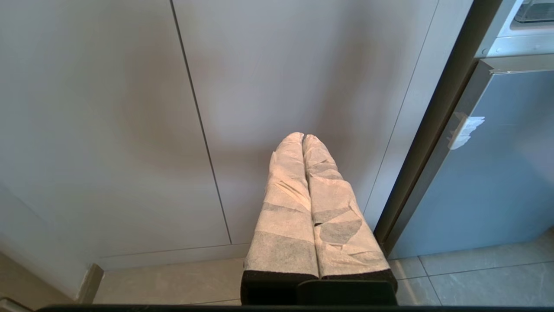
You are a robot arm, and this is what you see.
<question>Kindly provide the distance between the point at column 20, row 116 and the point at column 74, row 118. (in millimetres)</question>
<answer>92 millimetres or so.</answer>
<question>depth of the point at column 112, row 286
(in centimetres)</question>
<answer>Maybe 102.3 centimetres.</answer>
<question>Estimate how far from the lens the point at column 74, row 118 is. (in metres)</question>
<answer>Somewhere near 0.577 metres.</answer>
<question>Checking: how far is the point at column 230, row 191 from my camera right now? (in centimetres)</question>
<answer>The camera is 80.7 centimetres from the point at column 230, row 191.</answer>
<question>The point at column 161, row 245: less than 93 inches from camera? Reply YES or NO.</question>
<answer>YES</answer>
